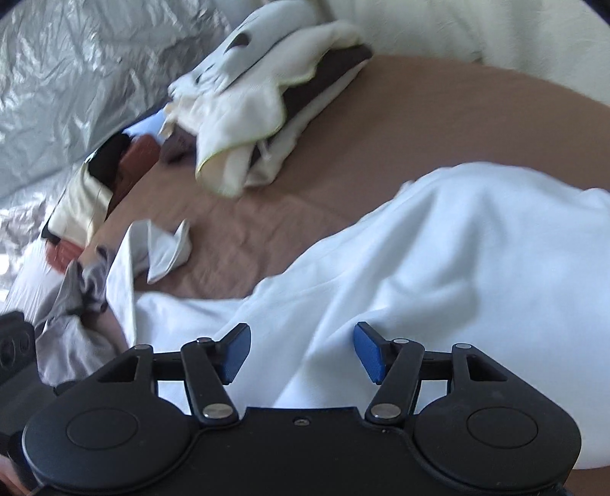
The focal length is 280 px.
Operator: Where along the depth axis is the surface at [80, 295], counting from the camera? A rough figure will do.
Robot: About 37 cm.
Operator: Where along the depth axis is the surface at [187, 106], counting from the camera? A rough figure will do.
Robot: About 36 cm.
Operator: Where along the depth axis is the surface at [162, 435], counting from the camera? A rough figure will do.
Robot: About 5 cm.
